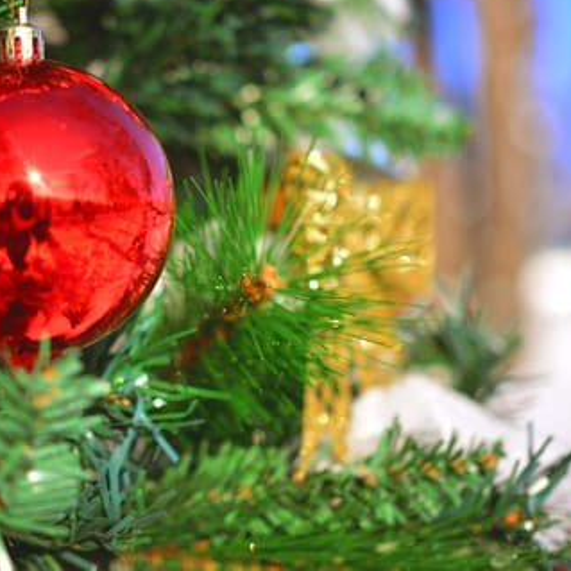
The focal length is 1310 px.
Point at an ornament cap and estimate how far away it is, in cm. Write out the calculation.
Location: (22, 40)
Edges: (22, 6), (24, 61)
Size in pixels = √((24 - 22)² + (61 - 6)²) = 55 px
Real size ≈ 1.3 cm
Depth = focal length × real size / size in pixels = 1310 × 1.3 / 55 = 31.0 cm
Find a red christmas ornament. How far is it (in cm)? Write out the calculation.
Location: (22, 204)
Edges: (22, 11), (29, 366)
Size in pixels = √((29 - 22)² + (366 - 11)²) = 355 px
Real size ≈ 8.0 cm
Depth = focal length × real size / size in pixels = 1310 × 8.0 / 355 = 29.5 cm
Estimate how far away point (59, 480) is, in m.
0.269
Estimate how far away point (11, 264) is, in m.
0.292
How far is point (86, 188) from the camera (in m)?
0.293
